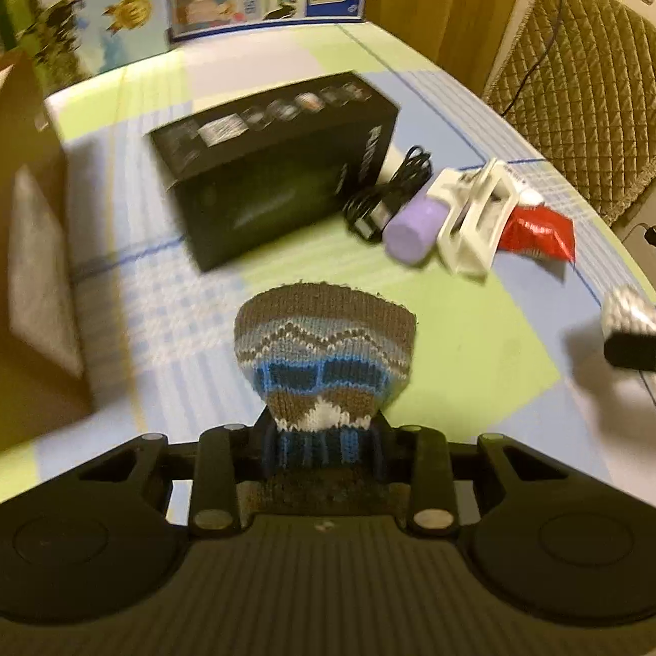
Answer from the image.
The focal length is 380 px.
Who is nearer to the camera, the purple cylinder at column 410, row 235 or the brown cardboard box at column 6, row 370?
The brown cardboard box
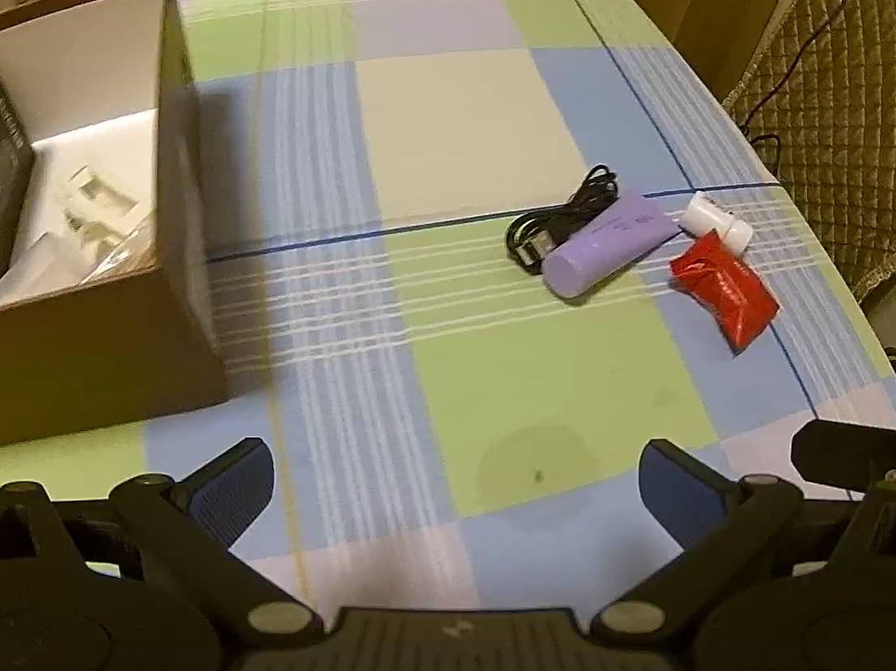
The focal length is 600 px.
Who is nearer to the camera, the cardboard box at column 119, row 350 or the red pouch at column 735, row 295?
The cardboard box
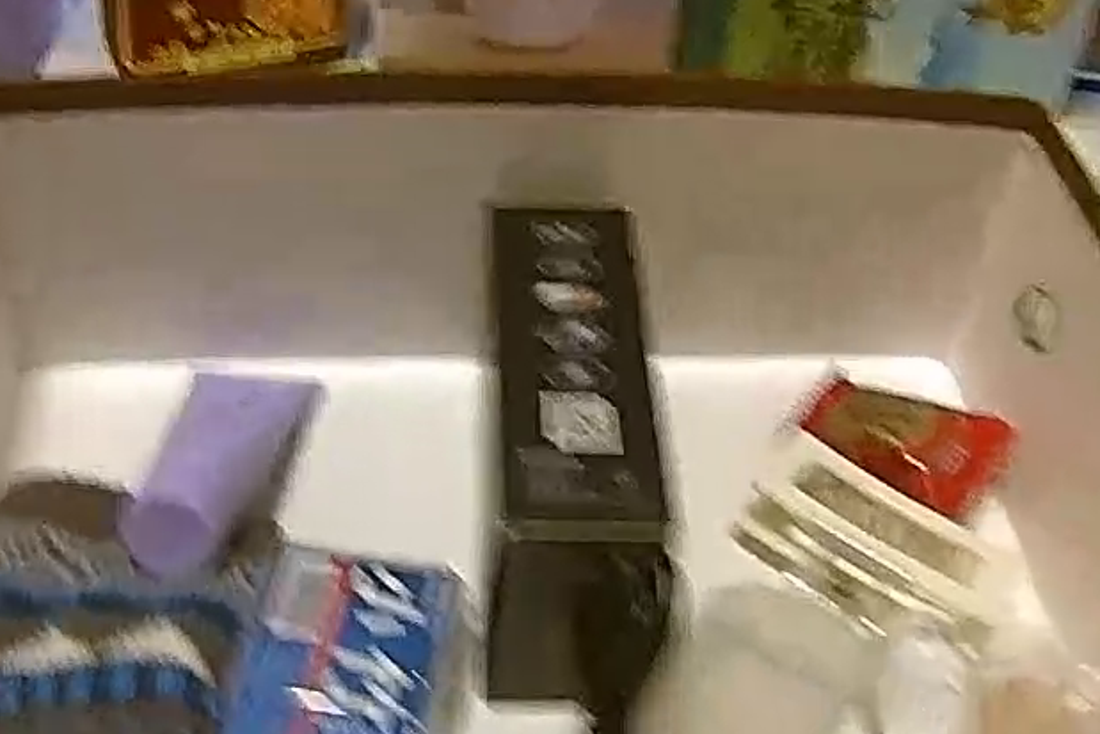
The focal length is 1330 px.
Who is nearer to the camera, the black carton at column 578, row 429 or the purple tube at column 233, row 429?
The black carton
